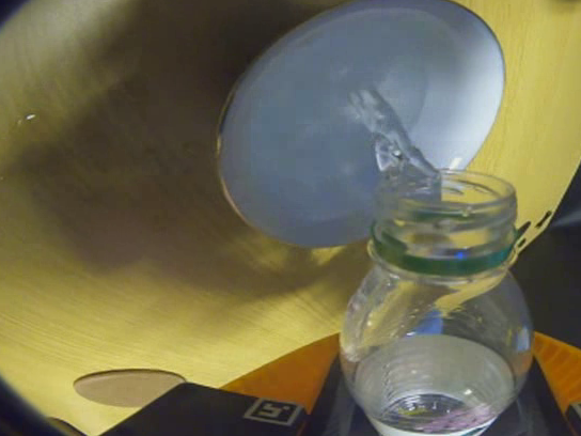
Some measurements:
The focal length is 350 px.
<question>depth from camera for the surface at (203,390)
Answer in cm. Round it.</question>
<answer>~9 cm.</answer>
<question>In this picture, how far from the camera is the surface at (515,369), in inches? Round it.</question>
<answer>~3 in.</answer>
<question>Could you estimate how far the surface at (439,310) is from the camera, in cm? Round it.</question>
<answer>~9 cm.</answer>
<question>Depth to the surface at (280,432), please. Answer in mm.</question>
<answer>~71 mm.</answer>
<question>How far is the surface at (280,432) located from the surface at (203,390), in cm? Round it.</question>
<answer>~3 cm.</answer>
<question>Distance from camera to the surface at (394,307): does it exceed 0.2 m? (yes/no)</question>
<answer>No.</answer>
